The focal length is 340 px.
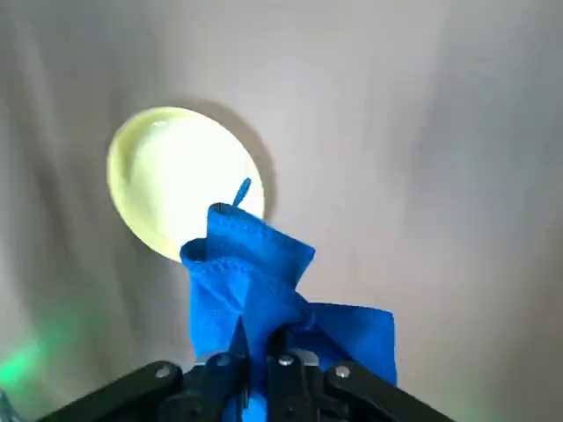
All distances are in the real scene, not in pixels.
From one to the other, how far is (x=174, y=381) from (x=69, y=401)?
26.09 inches

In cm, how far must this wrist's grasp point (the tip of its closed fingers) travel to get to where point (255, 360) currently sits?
3.5

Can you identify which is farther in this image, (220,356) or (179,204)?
(179,204)

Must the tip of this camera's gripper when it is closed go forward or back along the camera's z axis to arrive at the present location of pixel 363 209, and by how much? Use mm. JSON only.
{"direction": "forward", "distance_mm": 206}

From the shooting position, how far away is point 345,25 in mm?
296

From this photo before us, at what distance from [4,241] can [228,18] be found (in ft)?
1.387

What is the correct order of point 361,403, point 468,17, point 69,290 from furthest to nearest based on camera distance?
point 69,290
point 468,17
point 361,403

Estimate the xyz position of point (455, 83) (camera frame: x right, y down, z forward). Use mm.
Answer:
(152, -114, 297)

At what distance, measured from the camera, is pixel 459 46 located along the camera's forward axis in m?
0.285

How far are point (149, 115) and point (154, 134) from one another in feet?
0.074

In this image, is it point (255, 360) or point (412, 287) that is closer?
point (255, 360)

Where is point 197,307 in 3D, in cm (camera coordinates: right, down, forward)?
(-3.7, 4.1, 14.7)

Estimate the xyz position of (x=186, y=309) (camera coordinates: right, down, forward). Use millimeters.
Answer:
(-133, 136, 473)

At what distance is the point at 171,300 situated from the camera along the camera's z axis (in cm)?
47.1

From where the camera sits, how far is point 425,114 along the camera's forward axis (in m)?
0.312

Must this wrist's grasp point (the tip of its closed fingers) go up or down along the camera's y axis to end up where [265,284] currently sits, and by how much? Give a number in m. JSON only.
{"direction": "up", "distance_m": 0.027}

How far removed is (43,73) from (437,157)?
428mm

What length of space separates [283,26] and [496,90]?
19.5cm

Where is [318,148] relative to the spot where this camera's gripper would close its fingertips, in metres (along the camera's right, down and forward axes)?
(0.045, -0.120, 0.189)

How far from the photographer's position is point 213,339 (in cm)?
14.3

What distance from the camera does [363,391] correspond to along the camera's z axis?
93 mm

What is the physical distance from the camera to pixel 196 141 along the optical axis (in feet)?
1.195

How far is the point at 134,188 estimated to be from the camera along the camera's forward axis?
0.403 m

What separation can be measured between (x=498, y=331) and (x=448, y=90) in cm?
28.0

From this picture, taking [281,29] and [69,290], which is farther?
[69,290]

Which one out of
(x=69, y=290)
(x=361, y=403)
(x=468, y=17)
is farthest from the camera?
(x=69, y=290)

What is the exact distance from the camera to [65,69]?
367 millimetres
